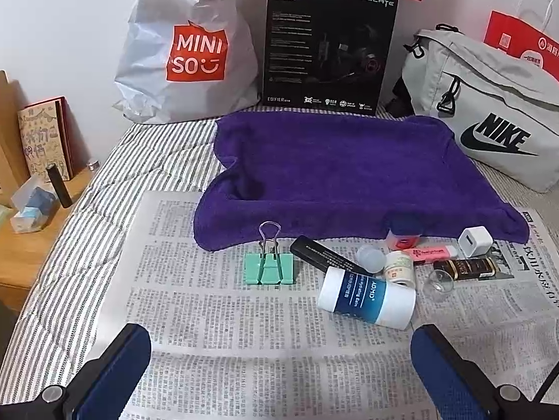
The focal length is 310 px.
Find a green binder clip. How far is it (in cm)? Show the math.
Position in the image: (265, 268)
Endpoints: (247, 253), (291, 253)
Size in the image = 291 − 247 = 44 px
Physical size ≈ 4.0 cm
Depth = focal length × physical size / size in the image = 310 × 4.0 / 44 = 28.2 cm
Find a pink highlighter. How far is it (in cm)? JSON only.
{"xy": [422, 254], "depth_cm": 29.0}
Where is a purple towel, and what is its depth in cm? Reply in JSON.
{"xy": [318, 175], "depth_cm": 37.6}
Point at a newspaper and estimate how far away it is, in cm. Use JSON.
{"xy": [279, 419], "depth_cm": 18.9}
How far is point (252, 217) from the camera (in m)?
0.289
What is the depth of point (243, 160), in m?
0.348
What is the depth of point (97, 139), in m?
0.653
